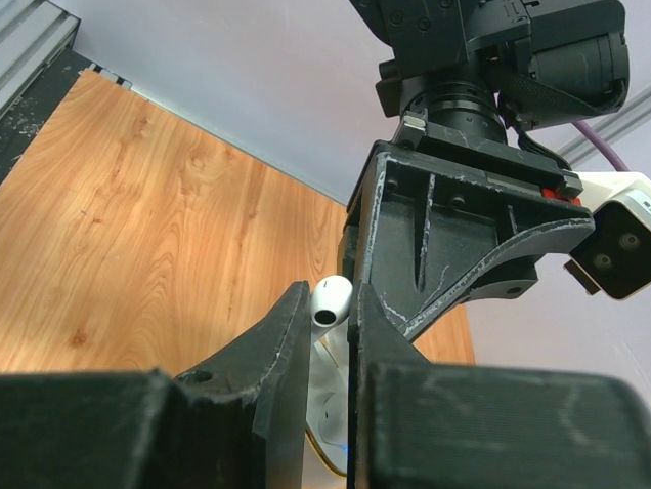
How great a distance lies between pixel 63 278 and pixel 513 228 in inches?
16.01

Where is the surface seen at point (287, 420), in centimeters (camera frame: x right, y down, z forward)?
(-0.7, 3.4, 8.4)

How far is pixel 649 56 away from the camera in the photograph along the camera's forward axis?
0.61 m

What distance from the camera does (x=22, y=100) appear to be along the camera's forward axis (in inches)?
19.80

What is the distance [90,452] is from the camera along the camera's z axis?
0.03 meters

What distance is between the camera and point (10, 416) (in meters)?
0.03

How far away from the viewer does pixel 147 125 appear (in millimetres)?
582

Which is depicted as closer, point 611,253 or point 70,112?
point 611,253

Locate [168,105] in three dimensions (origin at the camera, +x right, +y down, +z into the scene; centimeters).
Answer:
(-24.5, -21.8, 69.2)

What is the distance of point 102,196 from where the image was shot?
0.49m

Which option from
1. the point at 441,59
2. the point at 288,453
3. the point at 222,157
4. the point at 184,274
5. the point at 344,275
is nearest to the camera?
the point at 288,453

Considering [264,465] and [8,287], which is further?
[8,287]

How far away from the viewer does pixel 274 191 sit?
66.7 cm

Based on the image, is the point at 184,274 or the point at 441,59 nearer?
the point at 441,59

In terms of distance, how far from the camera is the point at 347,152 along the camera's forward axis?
0.76 meters

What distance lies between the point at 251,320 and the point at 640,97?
66.8 cm

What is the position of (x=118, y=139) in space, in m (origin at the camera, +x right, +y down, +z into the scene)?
(-0.252, -0.127, 0.542)

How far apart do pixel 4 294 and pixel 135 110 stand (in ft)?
0.97

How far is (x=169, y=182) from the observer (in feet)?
1.82

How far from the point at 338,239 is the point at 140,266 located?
0.31 meters

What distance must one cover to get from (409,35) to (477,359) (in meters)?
0.65

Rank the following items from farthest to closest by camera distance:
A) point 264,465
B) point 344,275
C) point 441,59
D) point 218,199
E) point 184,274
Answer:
point 218,199
point 184,274
point 441,59
point 344,275
point 264,465

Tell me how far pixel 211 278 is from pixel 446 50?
0.38m
